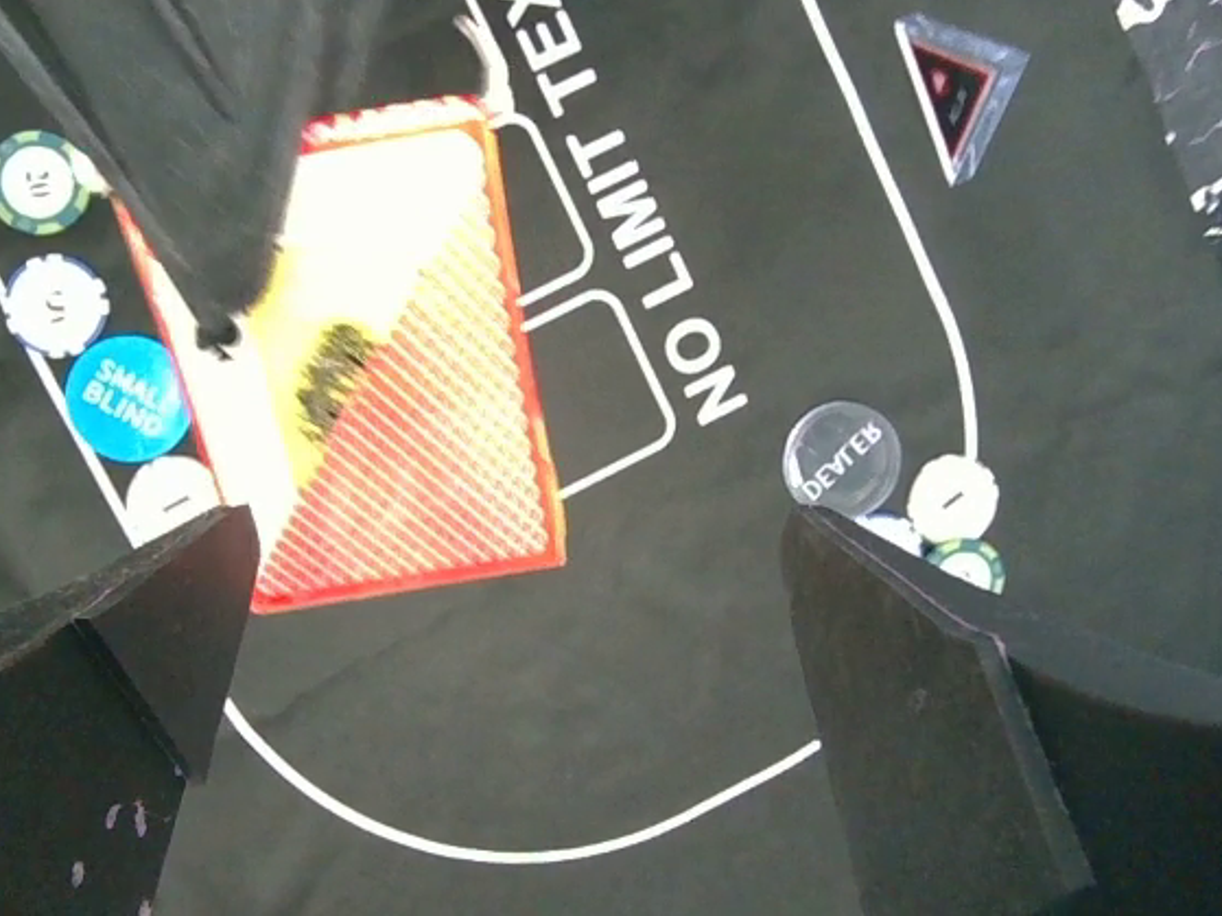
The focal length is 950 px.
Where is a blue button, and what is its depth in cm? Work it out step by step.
Pixel: (123, 398)
Edge pixels: (104, 337), (145, 461)
Apparent size = √((145 - 104)² + (461 - 337)²) = 131 px
Physical size ≈ 5.1 cm
Depth = focal length · physical size / apparent size = 950 · 5.1 / 131 = 37.0 cm
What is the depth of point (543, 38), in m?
0.380
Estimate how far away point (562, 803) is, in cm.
40.5
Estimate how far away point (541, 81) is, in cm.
38.1
